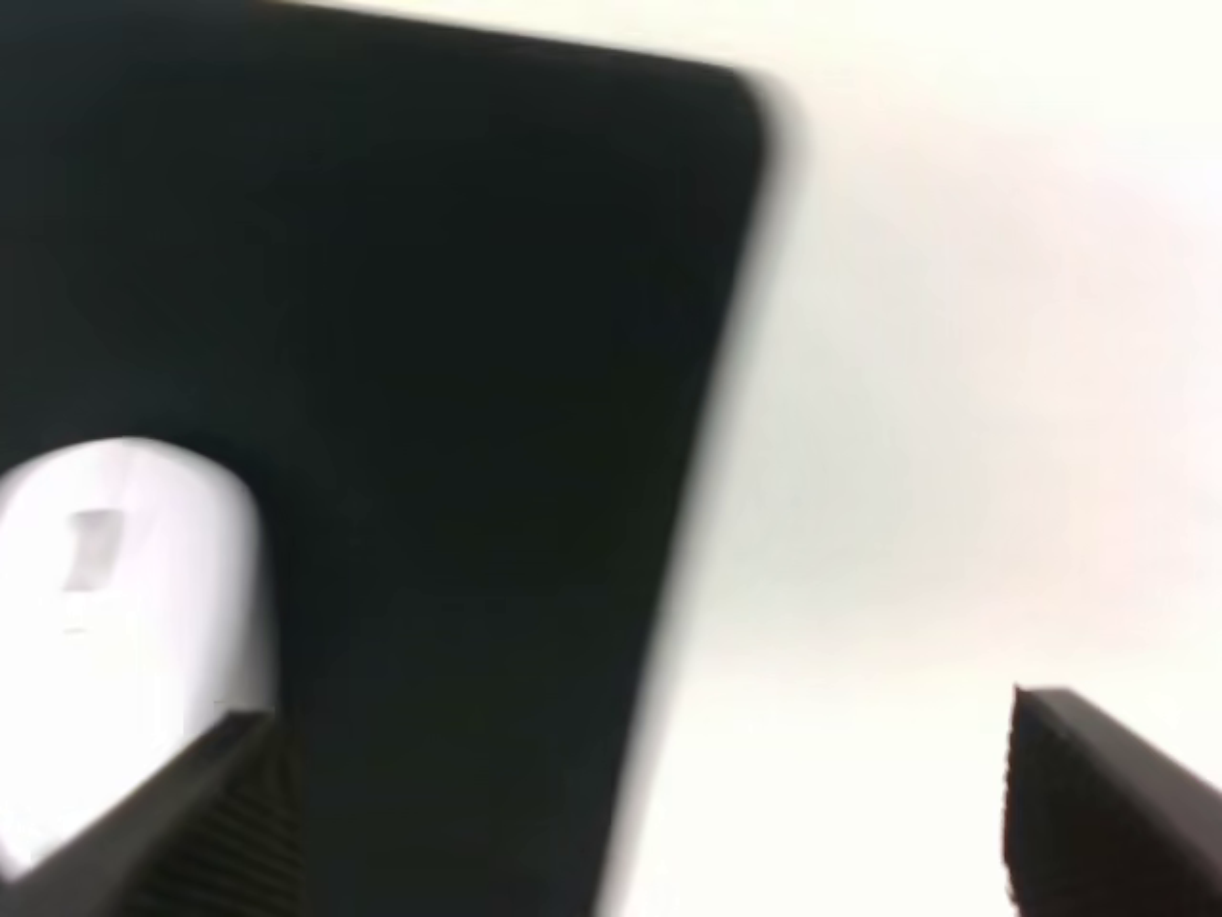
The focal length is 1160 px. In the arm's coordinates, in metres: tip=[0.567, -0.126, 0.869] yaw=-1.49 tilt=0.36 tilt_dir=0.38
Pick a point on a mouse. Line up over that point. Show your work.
Mouse: pixel (115, 633)
Where the gripper would land: (675, 549)
Offset right in the picture ≈ -0.131 m
Offset up in the picture ≈ -0.019 m
Picture right, in the arm's axes = (cos(yaw), sin(yaw)) = (cos(-1.49), sin(-1.49)) = (0.081, -0.997)
Picture up, in the arm's axes = (-sin(yaw), cos(yaw)) = (0.997, 0.081)
Move = offset right * picture right + offset up * picture up = -0.131 * (0.081, -0.997) + (-0.019) * (0.997, 0.081) = (-0.030, 0.129) m
New position = tip + move = (0.567, -0.126) + (-0.030, 0.129) = (0.537, 0.003) m
Distance to move = sqrt((-0.030)^2 + 0.129^2) = 0.132 m
Lined up already (within 0.02 m)? 0.132 >= 0.02, so no
